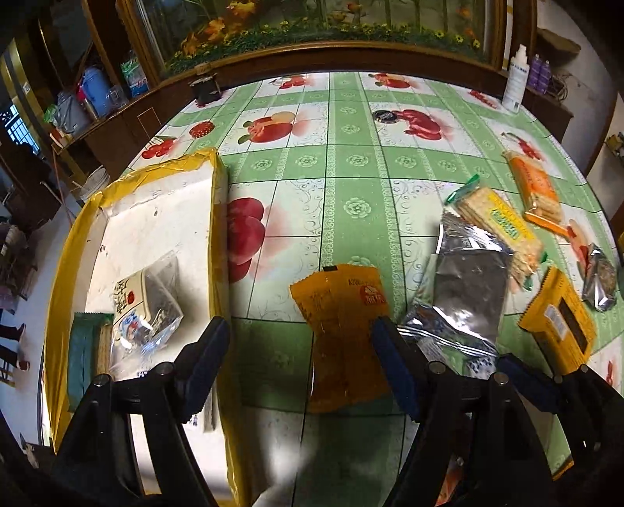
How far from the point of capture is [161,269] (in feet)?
0.598

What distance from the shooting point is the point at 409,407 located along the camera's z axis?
6.4 centimetres

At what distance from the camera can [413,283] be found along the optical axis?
5.94 inches

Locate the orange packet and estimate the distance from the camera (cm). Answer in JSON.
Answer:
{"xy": [343, 332], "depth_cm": 12.1}

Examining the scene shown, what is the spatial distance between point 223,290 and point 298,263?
56 millimetres

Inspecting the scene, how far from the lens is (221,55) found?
2.619ft

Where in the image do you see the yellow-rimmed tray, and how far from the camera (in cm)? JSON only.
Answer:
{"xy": [218, 218], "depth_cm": 16.8}

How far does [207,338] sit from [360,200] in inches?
6.24

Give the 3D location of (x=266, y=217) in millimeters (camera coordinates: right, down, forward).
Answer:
(-28, -32, 200)

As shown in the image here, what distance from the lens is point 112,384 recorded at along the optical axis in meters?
0.061

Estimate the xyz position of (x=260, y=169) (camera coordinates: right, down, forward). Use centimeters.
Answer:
(-4.1, -9.0, 23.7)

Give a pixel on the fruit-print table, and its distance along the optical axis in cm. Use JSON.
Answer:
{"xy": [351, 164], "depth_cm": 22.1}

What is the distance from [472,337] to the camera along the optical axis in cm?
10.6

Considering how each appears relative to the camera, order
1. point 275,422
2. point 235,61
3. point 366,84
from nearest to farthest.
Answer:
point 275,422, point 366,84, point 235,61

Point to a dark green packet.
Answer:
(84, 355)

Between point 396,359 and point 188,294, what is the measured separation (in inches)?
5.90

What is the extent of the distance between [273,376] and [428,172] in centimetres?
22.3

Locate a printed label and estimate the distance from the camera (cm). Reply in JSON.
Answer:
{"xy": [146, 300], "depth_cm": 12.6}

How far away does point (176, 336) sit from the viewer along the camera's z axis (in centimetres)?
15.1

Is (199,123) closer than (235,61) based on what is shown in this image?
Yes

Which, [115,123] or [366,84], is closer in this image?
[366,84]

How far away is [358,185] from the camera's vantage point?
0.671 ft
